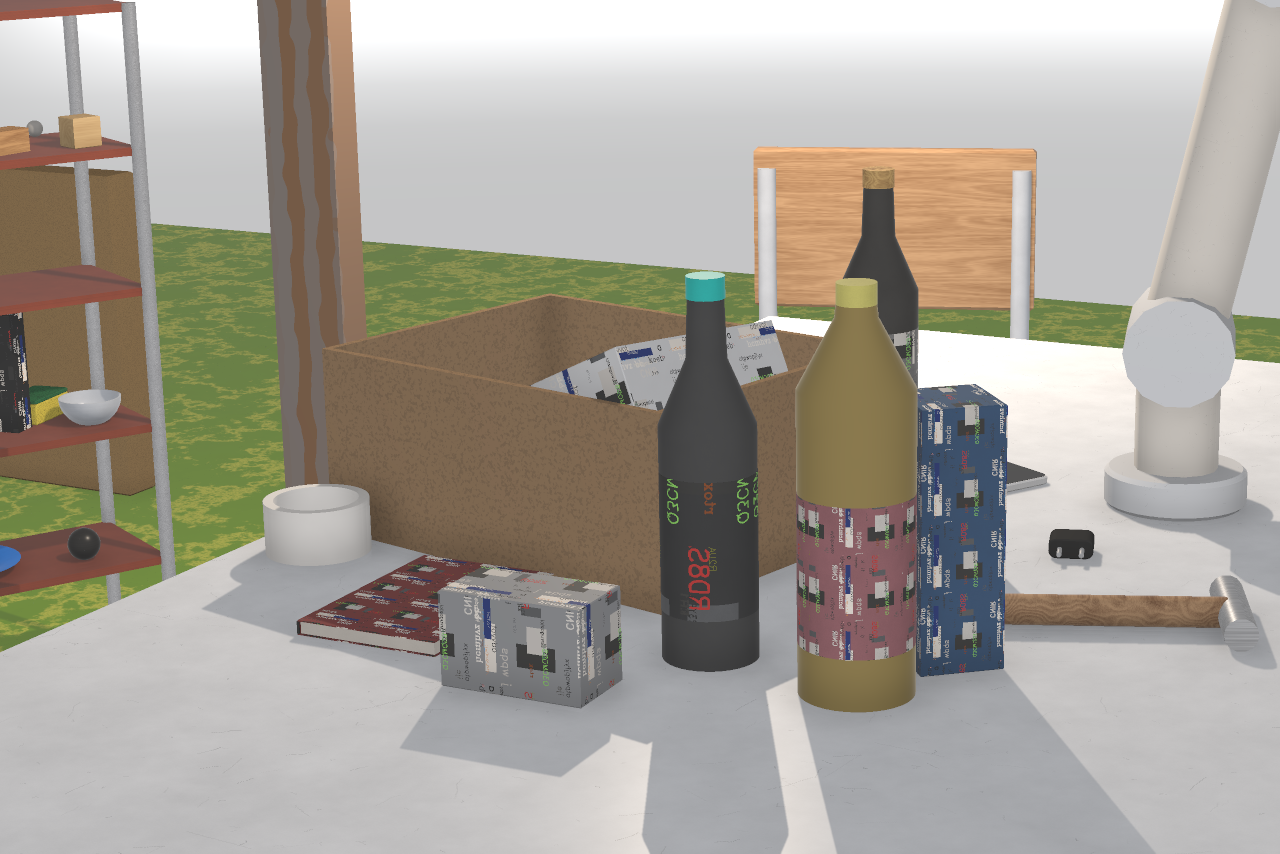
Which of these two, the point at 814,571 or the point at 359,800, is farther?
the point at 814,571

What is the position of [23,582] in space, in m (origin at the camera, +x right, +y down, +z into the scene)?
(-0.938, 0.236, 3.881)

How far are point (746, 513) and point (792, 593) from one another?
8.52 inches

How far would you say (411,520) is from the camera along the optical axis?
226.4 centimetres

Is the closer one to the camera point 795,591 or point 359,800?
point 359,800

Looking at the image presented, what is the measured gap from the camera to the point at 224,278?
7.362 metres

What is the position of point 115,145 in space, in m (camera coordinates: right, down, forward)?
(-0.792, -0.425, 3.855)

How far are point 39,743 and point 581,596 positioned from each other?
406mm

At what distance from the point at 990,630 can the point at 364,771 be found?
49.2 cm

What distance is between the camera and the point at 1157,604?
2015mm

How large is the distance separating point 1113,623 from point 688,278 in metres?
0.447

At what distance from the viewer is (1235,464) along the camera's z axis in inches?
92.79

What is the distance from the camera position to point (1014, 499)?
2.386m

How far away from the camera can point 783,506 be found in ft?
7.170

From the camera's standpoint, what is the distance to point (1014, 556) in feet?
7.270

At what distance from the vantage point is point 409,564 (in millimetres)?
2189
